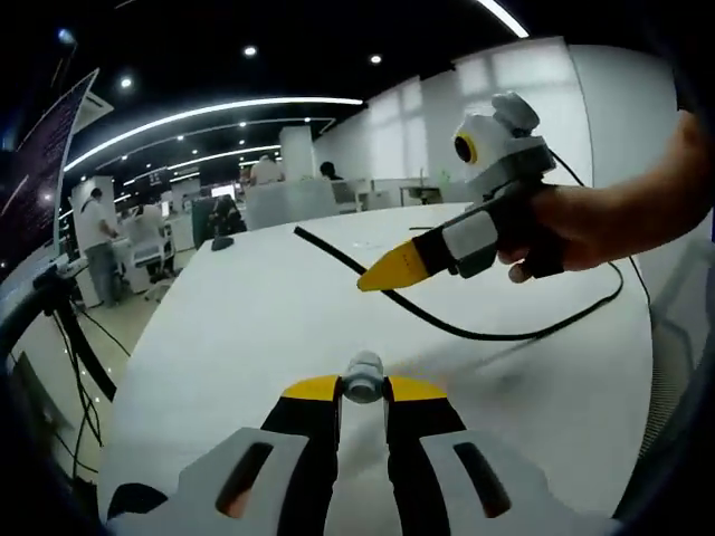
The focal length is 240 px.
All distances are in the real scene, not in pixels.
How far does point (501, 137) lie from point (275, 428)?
7.88 inches

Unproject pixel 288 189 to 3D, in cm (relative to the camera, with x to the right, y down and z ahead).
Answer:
(-36.7, -40.9, 110.2)

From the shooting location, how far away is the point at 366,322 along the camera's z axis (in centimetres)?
27.2

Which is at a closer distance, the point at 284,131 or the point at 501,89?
the point at 501,89

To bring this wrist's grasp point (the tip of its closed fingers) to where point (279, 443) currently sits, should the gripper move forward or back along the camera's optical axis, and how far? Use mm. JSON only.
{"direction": "back", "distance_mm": 63}

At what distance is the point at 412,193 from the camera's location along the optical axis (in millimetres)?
3318

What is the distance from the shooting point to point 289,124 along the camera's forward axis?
513.3 centimetres

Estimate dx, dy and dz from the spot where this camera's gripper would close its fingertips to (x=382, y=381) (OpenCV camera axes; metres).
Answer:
(0.007, -0.001, -0.003)

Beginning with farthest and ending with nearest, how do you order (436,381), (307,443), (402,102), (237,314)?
(402,102) > (237,314) > (436,381) > (307,443)

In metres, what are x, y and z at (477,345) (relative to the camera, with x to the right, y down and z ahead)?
(0.117, 0.076, 0.210)

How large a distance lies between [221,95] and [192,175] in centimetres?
287.3

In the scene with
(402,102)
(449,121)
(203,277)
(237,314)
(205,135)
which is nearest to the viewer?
(237,314)

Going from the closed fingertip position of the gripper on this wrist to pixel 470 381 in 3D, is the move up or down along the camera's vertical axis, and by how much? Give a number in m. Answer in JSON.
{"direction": "down", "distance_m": 0.035}

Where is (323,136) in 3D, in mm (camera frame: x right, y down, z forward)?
(-1129, -3942, 6120)

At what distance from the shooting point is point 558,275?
331 millimetres

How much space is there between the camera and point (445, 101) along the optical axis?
2556 millimetres

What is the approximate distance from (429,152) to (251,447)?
3.74m

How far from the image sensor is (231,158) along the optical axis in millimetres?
4959

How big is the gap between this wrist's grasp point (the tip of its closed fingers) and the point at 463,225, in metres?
0.10

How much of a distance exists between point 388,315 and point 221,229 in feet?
7.85

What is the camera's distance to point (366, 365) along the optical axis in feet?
0.39

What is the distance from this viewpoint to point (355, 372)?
11.5cm

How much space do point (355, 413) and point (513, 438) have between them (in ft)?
0.39

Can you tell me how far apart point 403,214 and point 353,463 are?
100.0cm

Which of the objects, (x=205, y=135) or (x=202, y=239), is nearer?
(x=202, y=239)

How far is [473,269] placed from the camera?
0.15 metres
